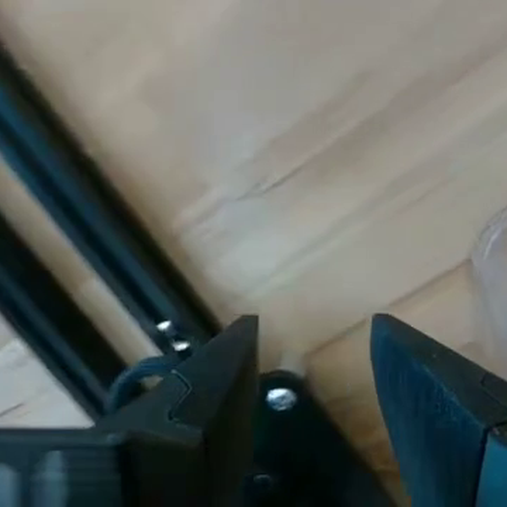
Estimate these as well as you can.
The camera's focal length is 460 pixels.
Give the straight-line distance between the black frame rail located at (4, 104) and the tool tip.
15.5 centimeters

